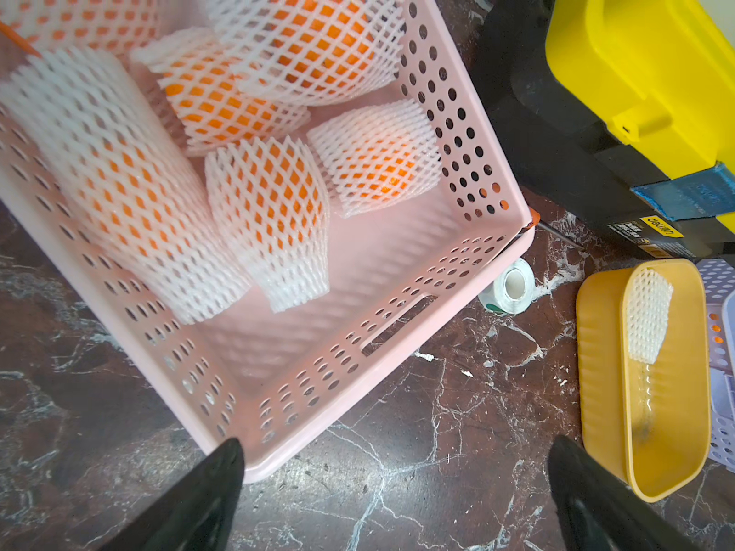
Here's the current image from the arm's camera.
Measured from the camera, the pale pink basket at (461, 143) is 0.249 m away.
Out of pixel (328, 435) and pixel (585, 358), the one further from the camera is pixel (585, 358).
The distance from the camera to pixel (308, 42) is 0.195 m.
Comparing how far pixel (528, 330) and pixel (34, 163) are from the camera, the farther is pixel (528, 330).
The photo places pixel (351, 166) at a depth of 0.223 m.
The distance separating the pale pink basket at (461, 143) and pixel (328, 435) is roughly 0.255 m.
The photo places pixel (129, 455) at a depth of 0.224 m.
